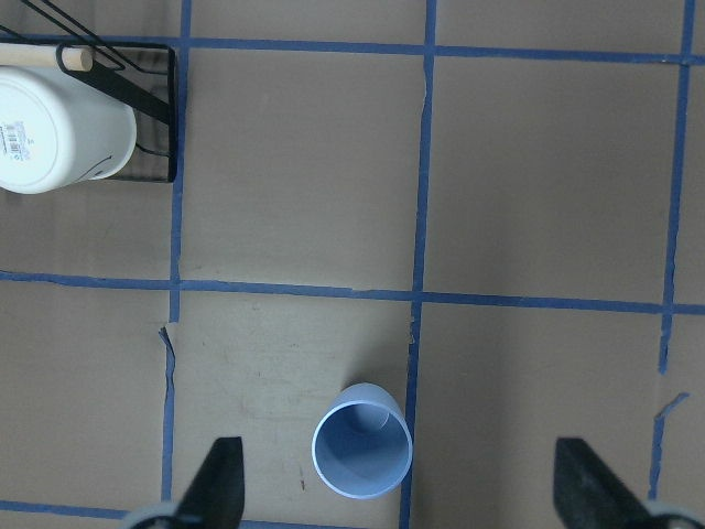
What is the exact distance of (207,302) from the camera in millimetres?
512

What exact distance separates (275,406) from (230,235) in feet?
0.580

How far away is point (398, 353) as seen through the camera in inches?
19.90

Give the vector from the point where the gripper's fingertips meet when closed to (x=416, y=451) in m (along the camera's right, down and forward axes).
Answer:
(0.049, 0.126, 0.348)

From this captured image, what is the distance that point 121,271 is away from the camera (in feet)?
1.685

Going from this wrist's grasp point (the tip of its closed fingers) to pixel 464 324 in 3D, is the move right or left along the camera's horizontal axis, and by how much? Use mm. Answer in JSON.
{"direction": "right", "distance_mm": 94}

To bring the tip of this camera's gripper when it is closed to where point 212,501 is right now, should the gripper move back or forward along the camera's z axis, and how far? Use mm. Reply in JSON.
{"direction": "back", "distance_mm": 44}

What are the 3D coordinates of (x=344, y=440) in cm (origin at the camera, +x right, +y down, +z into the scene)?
(-1.1, 16.5, 48.7)

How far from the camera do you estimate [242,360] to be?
51.2 centimetres

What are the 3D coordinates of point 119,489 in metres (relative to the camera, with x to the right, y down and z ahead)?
(-0.241, 0.228, 0.520)

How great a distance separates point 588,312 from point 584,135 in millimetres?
171

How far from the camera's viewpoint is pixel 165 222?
0.511 m

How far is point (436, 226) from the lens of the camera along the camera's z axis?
19.69 inches

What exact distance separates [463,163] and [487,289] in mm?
125

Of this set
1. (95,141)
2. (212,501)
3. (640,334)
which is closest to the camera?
(212,501)

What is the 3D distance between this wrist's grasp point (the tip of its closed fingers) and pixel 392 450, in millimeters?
317

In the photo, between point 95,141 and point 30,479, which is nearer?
point 95,141

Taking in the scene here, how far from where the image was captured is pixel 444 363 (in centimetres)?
50.4

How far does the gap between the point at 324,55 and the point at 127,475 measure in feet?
1.528

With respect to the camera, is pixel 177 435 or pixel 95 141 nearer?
pixel 95 141

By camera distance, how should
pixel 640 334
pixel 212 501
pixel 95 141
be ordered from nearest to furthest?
1. pixel 212 501
2. pixel 95 141
3. pixel 640 334

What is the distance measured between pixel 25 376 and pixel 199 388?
0.181 m

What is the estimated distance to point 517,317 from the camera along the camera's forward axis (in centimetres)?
49.9

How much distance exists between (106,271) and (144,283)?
41mm

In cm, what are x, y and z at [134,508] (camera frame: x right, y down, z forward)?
(-22.5, 24.7, 52.0)

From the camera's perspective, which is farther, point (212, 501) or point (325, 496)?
point (325, 496)

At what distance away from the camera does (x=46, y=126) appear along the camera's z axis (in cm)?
35.1
